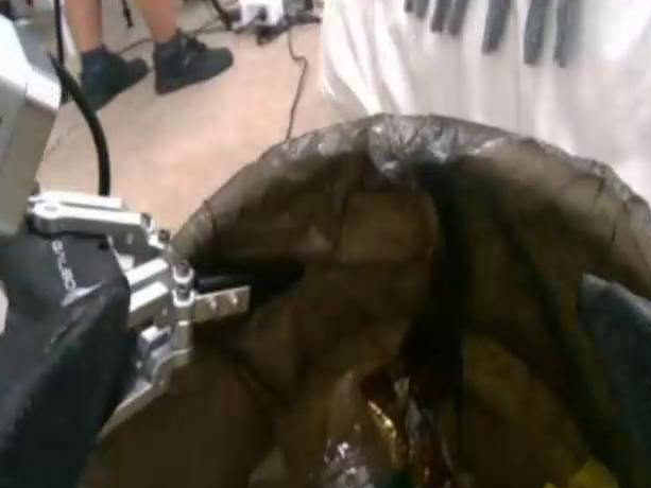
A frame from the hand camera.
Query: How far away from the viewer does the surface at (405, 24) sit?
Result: About 61.4 cm
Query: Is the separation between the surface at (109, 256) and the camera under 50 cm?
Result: Yes
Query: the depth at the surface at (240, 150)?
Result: About 142.4 cm
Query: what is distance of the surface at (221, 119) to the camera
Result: About 159.3 cm
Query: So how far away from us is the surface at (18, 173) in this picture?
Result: About 16.1 cm
